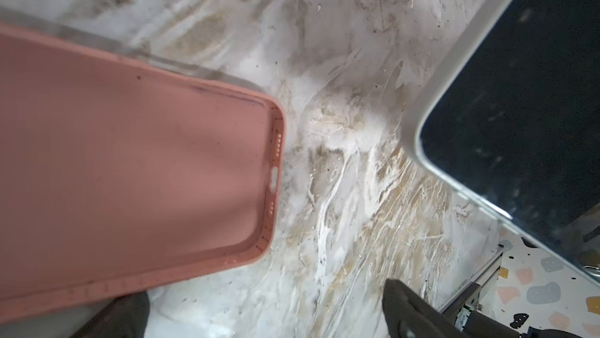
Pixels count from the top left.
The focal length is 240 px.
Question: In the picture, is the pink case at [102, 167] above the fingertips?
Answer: Yes.

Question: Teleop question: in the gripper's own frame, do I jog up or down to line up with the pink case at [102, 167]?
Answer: Up.

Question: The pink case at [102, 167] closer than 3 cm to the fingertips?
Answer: No.

